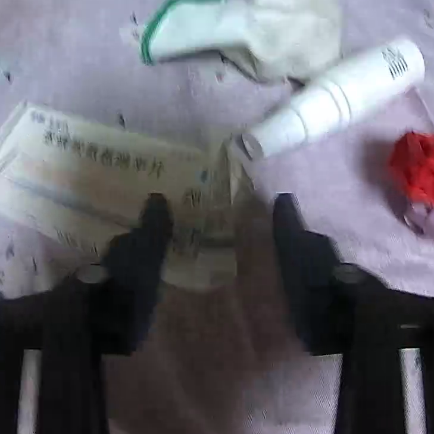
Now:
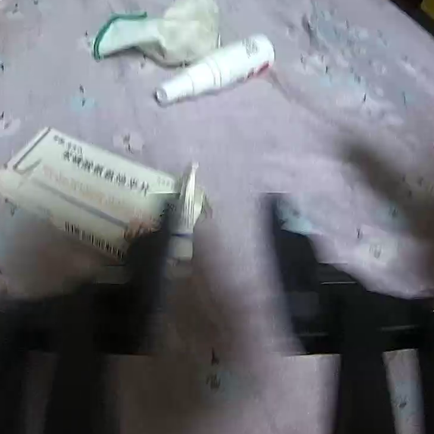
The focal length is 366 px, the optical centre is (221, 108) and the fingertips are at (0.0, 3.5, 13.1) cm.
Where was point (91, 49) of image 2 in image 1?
[139, 47]
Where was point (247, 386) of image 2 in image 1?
out of view
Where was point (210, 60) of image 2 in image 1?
[333, 84]
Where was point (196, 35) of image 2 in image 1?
[309, 37]
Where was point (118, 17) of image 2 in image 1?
out of view
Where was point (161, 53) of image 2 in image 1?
[250, 63]
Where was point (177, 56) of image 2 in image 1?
[277, 70]
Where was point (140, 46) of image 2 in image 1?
[217, 48]
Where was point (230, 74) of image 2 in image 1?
[363, 106]
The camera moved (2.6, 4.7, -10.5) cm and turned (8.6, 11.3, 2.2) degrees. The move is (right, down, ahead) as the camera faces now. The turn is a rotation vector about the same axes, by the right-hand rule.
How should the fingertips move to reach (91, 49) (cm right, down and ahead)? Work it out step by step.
Match in image 1: (139, 47)
Lens distortion: small
Corrected for the turn = (139, 47) rotated by (-8.6, -11.3, -2.2) degrees = (59, 105)
Shift in y = 105 − 49 = 56 px
Pixels from centre = 105 − 108 = -3 px
Depth = (focal length × move down − pixels from centre × move ahead) / shift = (366 × 4.7 − (-3) × (-10.5)) / 56 = (1720.2 − 31.5) / 56 = 1688.7 / 56 = 30.2 cm
Right of the camera ≈ -11.3 cm
Down from the camera ≈ -5.1 cm
From the fingertips = (right, down, depth) − fingertips = (-11.3, -5.1, 30.2) − (0.0, 3.5, 13.1) = (-11.3, -8.6, 17.1) cm
Is that point where the fingertips would close? no
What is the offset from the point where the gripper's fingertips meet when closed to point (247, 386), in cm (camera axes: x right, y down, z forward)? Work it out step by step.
Match in image 1: out of view, so can't triangulate
Depth ≈ 13.3 cm
Right of the camera ≈ 1.2 cm
Down from the camera ≈ 12.8 cm
From the fingertips = (right, down, depth) − fingertips = (1.2, 12.8, 13.3) − (0.0, 3.5, 13.1) = (1.2, 9.3, 0.2) cm
Is that point where the fingertips would close? no
